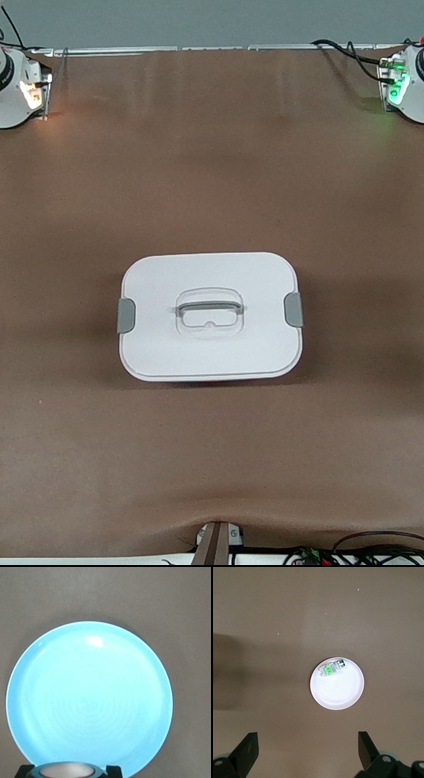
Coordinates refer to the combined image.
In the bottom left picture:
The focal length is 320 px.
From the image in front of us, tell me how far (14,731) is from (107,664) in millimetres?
129

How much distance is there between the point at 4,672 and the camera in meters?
0.37

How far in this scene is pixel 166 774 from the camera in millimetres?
381

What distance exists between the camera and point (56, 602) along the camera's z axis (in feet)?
1.21

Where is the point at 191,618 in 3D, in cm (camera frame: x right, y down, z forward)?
(9.8, -6.3, 37.3)

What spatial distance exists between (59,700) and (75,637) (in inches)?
2.95

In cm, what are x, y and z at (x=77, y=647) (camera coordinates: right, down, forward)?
(-3.2, -2.8, 36.6)

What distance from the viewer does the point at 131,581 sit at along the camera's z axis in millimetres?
369

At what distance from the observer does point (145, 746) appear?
1.207 feet

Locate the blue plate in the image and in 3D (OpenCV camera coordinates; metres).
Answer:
(89, 699), at (-0.020, 0.031, 0.371)

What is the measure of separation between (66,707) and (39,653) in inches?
2.73

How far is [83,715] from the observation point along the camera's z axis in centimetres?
37.1

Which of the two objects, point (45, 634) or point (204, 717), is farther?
point (204, 717)

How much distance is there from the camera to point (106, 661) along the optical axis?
36.8 centimetres

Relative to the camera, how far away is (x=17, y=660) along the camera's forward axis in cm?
37.1

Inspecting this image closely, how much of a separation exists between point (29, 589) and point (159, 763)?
25.3 cm
